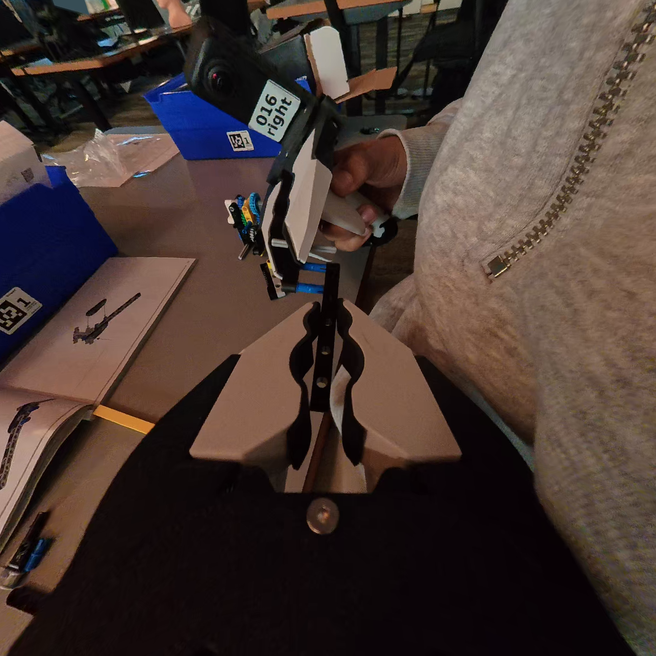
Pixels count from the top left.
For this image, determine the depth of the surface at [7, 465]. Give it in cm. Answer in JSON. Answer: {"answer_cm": 19.3}
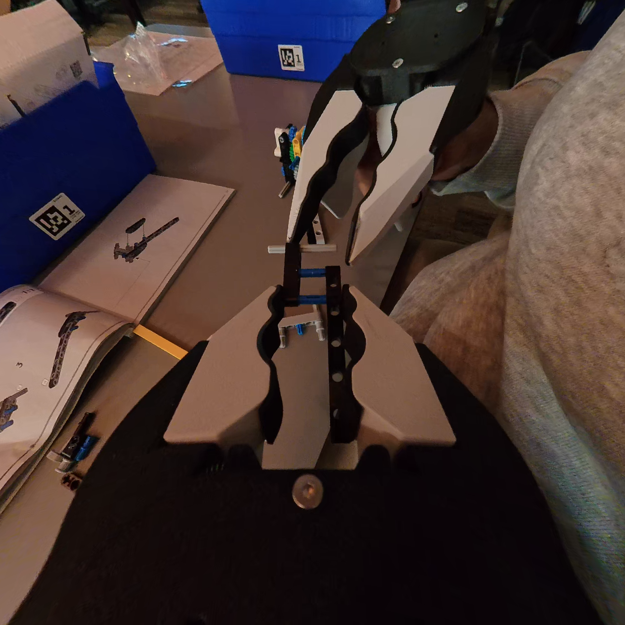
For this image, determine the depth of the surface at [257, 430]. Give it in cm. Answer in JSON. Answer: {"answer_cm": 7.0}
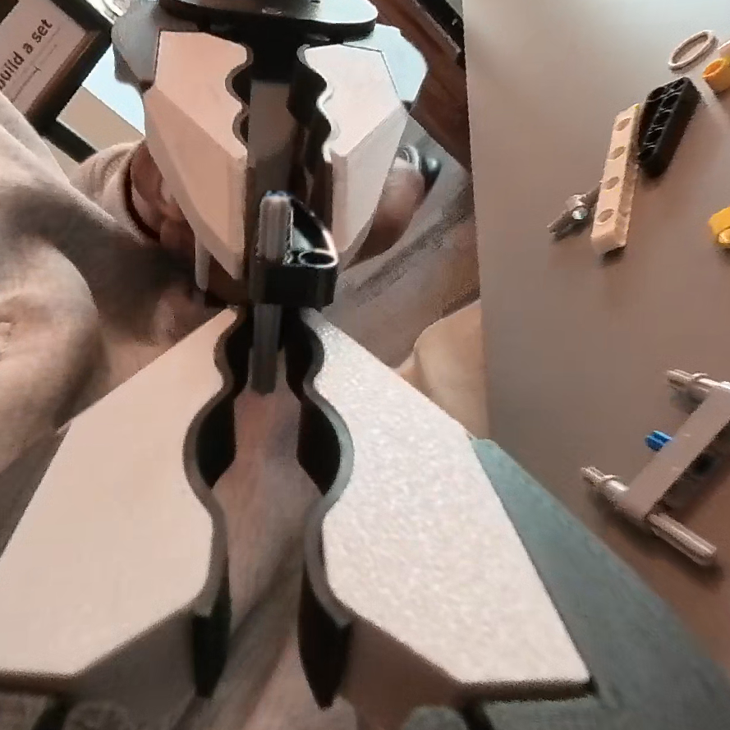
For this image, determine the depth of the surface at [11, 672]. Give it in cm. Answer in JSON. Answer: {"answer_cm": 6.0}
